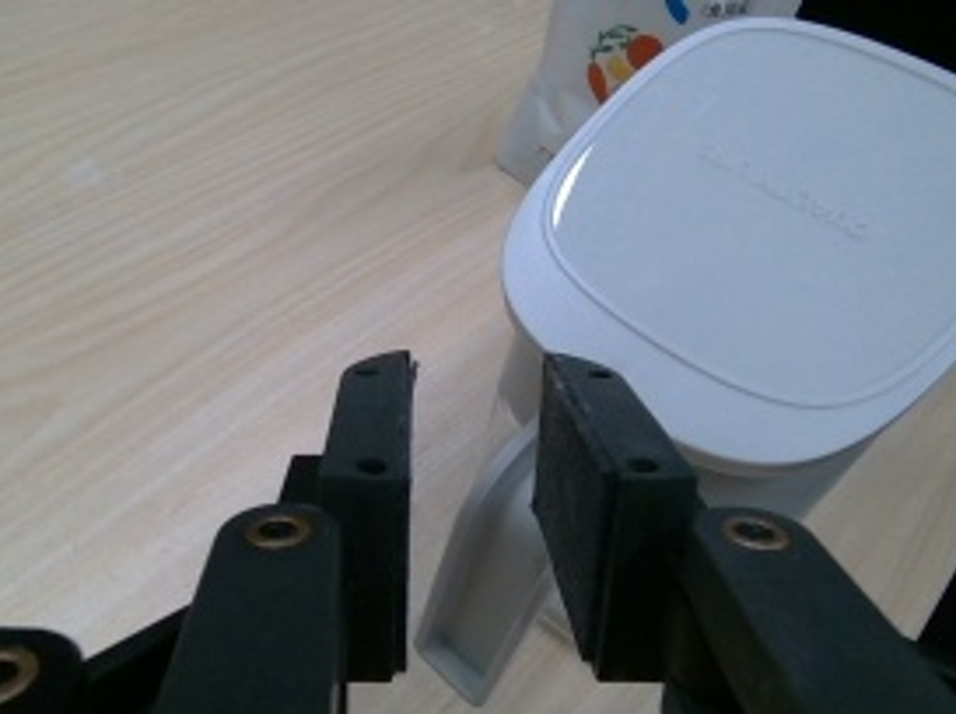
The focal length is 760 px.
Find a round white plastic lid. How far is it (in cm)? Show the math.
Location: (786, 218)
Endpoints: (610, 102), (952, 359)
Size in the image = √((952 − 610)² + (359 − 102)²) = 428 px
Actual size ≈ 7.8 cm
Depth = focal length × actual size / size in the image = 760 × 7.8 / 428 = 13.9 cm
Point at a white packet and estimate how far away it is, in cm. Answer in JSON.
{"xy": [565, 96], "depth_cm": 30.2}
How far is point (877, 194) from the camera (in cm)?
13.2
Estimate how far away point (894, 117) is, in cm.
13.7
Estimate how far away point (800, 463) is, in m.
0.12
